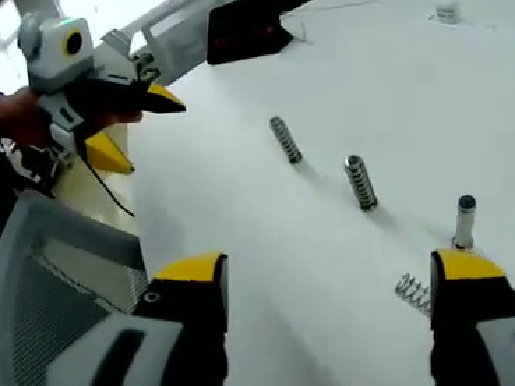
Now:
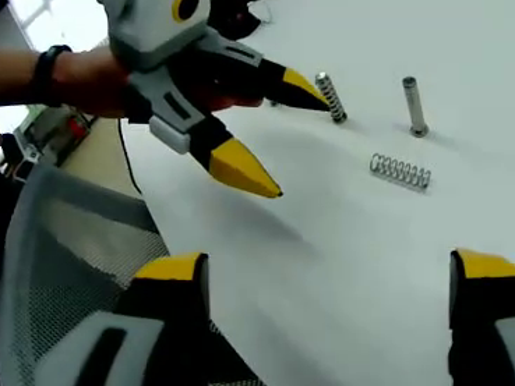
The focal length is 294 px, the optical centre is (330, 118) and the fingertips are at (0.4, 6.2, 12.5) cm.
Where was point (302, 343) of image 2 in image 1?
out of view
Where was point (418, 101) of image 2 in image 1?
[470, 225]
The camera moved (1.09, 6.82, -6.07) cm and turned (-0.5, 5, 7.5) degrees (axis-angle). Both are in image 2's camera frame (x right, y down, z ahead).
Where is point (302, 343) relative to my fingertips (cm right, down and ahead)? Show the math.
Same point in image 1: out of view, so can't triangulate
Estimated depth ~ 15.2 cm
Right of the camera ~ -1.9 cm
Down from the camera ~ 15.0 cm
From the fingertips = (right, down, depth) - fingertips = (-1.9, 15.0, 15.2) - (0.4, 6.2, 12.5) = (-2.3, 8.8, 2.7) cm
Would the fingertips close on that exact spot? no
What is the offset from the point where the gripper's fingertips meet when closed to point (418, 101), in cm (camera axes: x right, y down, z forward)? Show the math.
Same point in image 1: (470, 225)
Lens distortion: too large to triangulate
Estimated depth ~ 23.2 cm
Right of the camera ~ 7.1 cm
Down from the camera ~ -1.4 cm
From the fingertips = (right, down, depth) - fingertips = (7.1, -1.4, 23.2) - (0.4, 6.2, 12.5) = (6.7, -7.6, 10.7) cm
Would the fingertips close on that exact spot? no
